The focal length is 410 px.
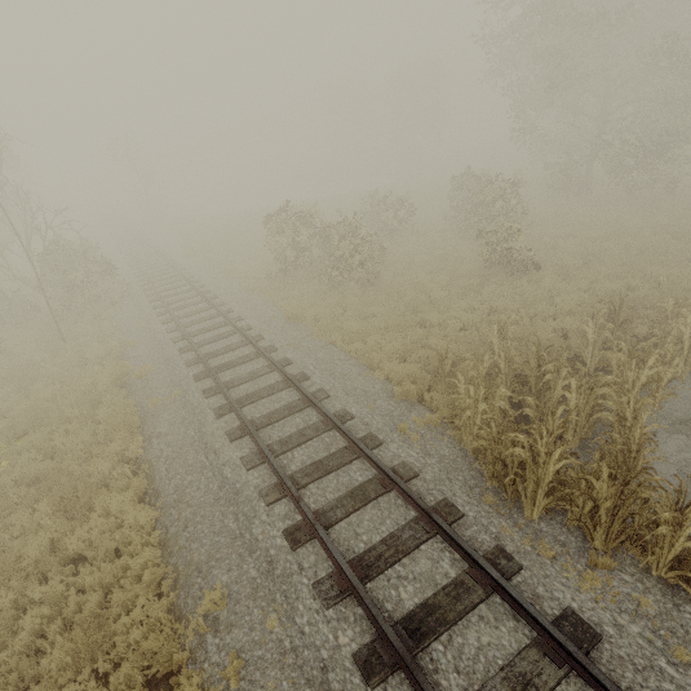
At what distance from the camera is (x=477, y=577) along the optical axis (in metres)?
5.67

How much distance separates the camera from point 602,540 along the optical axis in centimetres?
602

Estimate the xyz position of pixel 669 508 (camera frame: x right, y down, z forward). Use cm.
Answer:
(406, 204, 548)

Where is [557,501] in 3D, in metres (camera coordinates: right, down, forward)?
(3.10, 2.29, 6.34)

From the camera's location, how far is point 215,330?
14125 mm

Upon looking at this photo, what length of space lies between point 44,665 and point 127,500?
9.09 ft

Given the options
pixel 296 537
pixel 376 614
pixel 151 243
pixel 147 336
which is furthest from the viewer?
pixel 151 243

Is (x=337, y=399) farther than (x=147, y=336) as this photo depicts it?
No

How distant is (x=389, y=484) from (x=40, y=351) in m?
14.8

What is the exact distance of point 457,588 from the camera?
5592mm

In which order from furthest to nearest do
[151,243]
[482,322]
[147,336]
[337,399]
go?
[151,243] → [147,336] → [482,322] → [337,399]

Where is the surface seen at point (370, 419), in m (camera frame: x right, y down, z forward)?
(0.50, 1.56, 8.95)

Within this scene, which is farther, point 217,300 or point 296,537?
point 217,300

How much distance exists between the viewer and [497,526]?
21.1 ft

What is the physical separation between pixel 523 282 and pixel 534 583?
11.4 meters

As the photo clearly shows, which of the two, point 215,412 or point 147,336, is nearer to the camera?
point 215,412

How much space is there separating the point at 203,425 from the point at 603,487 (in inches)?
303

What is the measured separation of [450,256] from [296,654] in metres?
16.6

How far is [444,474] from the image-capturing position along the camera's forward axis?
7.46 meters

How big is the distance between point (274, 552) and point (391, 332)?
7.38 m
